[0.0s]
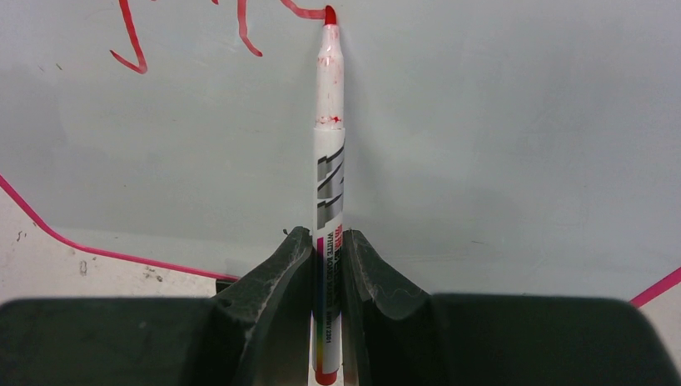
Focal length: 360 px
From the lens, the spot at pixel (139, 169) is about 17 centimetres away.
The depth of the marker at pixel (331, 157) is 11 centimetres.
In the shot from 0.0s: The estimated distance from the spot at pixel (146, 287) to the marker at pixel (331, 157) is 23 centimetres.
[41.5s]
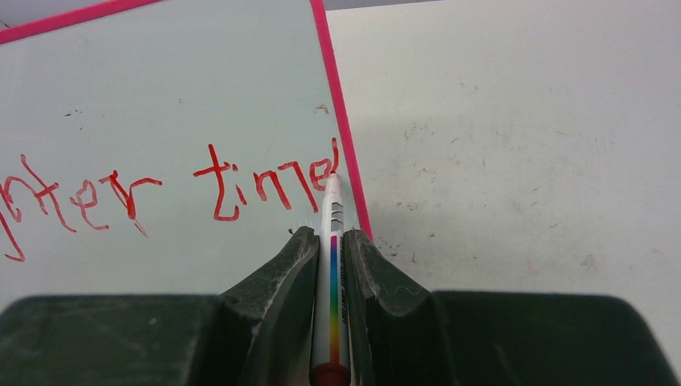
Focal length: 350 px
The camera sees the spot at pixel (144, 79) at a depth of 18 centimetres.
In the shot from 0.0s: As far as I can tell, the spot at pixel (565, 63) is 10 centimetres from the camera.
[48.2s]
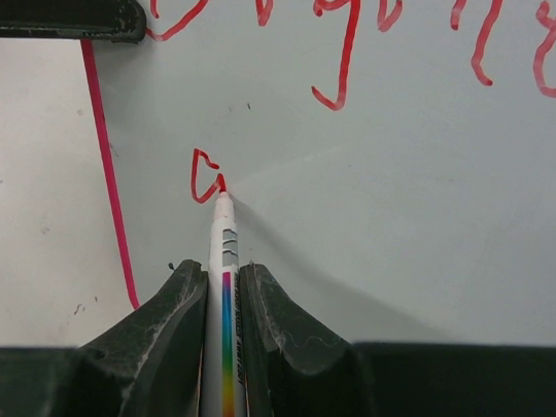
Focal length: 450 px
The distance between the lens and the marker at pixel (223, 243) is 15 centimetres.
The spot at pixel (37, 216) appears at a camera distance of 36 centimetres.
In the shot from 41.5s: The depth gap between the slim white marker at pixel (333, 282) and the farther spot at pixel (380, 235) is 22 centimetres.
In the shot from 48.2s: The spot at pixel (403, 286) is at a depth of 18 centimetres.
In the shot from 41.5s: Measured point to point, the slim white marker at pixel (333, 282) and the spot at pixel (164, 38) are 15 centimetres apart.
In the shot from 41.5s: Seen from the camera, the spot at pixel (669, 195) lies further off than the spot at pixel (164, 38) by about 13 centimetres.
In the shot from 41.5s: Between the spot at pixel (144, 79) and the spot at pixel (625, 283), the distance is 37 centimetres.
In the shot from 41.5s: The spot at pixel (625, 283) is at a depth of 28 centimetres.
